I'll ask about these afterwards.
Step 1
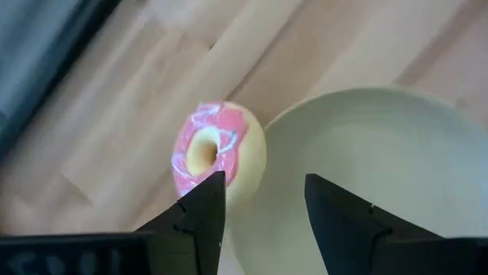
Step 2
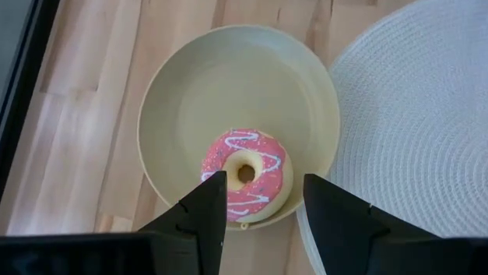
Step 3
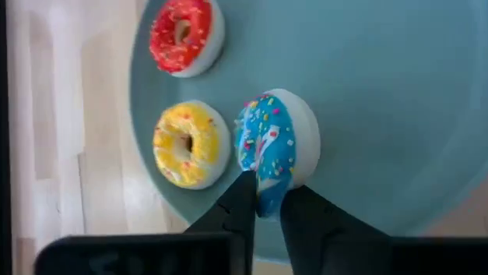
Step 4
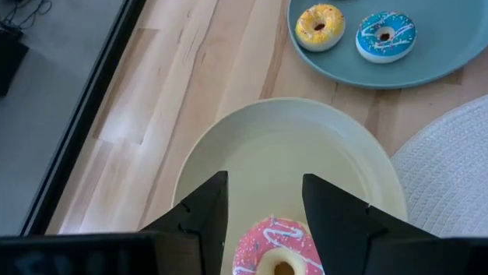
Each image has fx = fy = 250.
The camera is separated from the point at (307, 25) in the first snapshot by 202 millimeters.
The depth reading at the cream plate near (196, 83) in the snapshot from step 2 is 273 millimeters.
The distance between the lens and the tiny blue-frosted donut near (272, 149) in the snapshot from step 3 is 85 millimeters.
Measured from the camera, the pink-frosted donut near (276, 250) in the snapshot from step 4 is 189 millimeters away.
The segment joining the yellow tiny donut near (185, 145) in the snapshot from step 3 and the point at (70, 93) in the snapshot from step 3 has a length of 157 millimeters.
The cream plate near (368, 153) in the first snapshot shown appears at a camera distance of 192 millimeters.
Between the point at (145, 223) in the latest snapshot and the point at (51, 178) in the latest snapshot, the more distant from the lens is the point at (51, 178) in the latest snapshot.
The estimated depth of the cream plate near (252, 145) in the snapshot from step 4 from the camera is 251 millimeters.
